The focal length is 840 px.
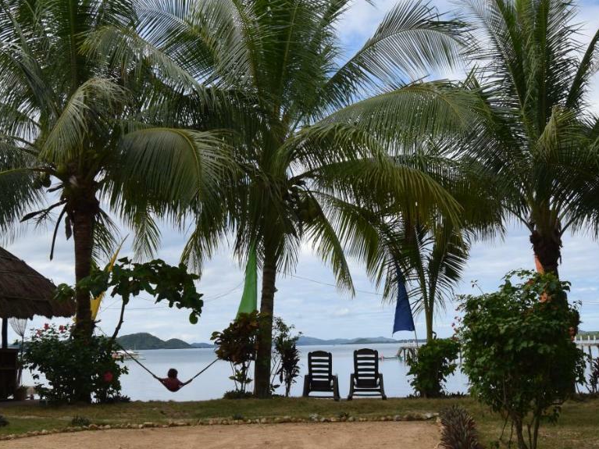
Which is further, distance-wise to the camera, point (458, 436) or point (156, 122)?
point (156, 122)

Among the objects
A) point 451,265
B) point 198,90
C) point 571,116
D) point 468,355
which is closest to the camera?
point 468,355

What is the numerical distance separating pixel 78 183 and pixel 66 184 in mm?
176

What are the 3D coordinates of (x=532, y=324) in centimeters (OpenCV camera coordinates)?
(183, 79, 677)

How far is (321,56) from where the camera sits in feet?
43.5

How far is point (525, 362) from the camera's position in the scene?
690 cm

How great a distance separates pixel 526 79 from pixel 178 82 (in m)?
6.04

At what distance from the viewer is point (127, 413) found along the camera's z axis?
1141 centimetres

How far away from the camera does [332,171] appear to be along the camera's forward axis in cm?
1264

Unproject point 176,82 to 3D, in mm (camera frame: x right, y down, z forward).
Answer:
(-1650, -1913, 11258)

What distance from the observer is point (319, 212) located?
13.7 metres

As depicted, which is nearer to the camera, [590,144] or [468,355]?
[468,355]

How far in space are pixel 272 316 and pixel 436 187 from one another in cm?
352

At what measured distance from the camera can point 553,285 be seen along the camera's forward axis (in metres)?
6.96

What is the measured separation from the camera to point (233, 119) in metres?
12.3

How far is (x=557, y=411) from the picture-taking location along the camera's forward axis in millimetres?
7235

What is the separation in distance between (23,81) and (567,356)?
345 inches

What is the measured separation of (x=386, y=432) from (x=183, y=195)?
11.8 feet

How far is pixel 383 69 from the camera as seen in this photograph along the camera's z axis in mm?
13213

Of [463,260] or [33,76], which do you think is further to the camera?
[463,260]

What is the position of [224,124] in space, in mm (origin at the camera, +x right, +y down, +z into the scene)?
(-1109, -1476, 12392)

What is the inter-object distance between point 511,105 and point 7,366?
9.68 metres

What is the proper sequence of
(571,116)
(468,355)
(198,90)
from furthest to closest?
(571,116), (198,90), (468,355)
